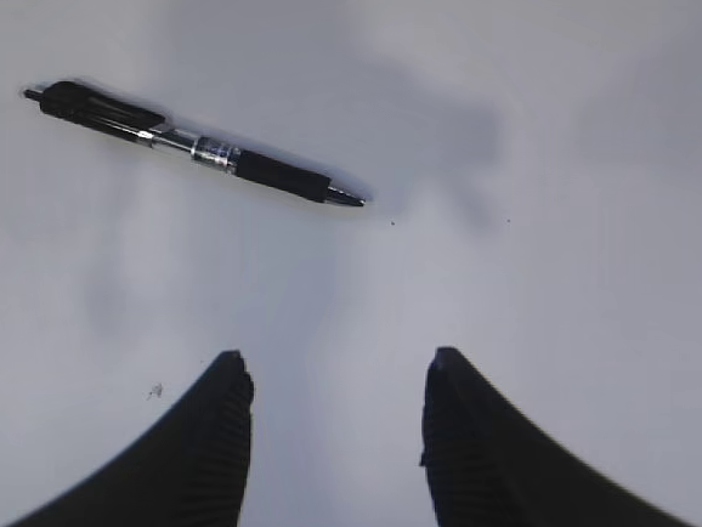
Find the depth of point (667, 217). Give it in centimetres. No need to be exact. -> 24 cm
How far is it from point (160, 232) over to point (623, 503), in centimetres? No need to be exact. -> 22 cm
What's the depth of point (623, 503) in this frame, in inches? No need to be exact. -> 3 in
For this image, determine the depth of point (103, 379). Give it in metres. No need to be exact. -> 0.27 m
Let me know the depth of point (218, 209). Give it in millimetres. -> 252 mm
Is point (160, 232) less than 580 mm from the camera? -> yes
